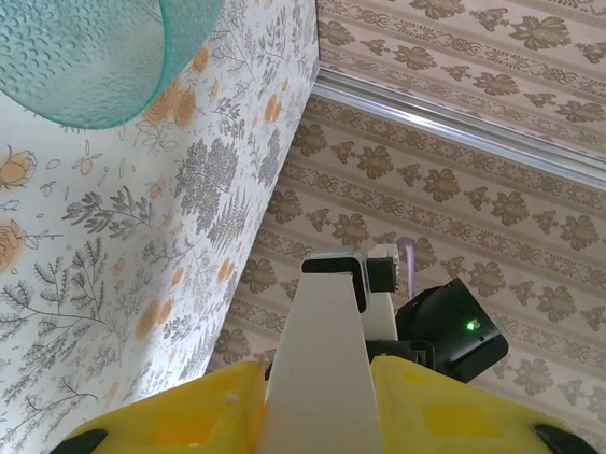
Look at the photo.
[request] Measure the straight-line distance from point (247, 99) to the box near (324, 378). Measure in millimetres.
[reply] About 402 millimetres.
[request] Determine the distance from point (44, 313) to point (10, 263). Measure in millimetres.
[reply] About 53 millimetres.
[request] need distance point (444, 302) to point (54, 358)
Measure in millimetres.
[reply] About 283 millimetres.
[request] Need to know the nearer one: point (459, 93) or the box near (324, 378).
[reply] The box near (324, 378).
